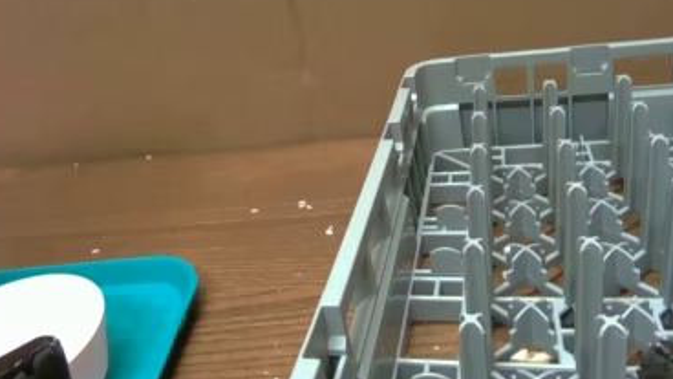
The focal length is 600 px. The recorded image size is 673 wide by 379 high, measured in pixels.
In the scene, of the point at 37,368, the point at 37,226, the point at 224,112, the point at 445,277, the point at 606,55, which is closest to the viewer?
the point at 37,368

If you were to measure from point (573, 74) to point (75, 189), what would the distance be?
0.520 meters

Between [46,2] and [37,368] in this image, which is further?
[46,2]

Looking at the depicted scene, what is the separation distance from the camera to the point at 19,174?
0.726 meters

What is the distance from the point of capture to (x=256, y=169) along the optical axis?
623 millimetres

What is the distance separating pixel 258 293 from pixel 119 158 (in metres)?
0.367

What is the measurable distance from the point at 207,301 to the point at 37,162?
0.431 m

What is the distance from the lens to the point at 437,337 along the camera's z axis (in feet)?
1.203

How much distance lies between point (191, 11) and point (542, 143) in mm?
372

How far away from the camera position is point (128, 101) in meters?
0.675

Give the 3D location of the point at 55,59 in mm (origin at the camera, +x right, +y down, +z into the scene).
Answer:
(-315, -146, 665)

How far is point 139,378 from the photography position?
372mm

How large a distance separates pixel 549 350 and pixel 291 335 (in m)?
0.158

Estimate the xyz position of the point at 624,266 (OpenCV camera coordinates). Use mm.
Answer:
(178, 47, 365)

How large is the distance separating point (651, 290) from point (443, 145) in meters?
0.216

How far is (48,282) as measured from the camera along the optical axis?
397 millimetres

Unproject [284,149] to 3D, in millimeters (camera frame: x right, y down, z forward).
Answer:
(-57, -45, 655)

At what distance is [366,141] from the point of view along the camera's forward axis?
0.636m

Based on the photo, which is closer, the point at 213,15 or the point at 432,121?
the point at 432,121

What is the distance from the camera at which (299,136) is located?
658mm

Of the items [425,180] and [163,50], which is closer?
[425,180]

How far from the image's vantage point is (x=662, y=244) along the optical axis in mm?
366

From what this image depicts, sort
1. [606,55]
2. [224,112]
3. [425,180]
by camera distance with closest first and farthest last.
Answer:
[606,55]
[425,180]
[224,112]
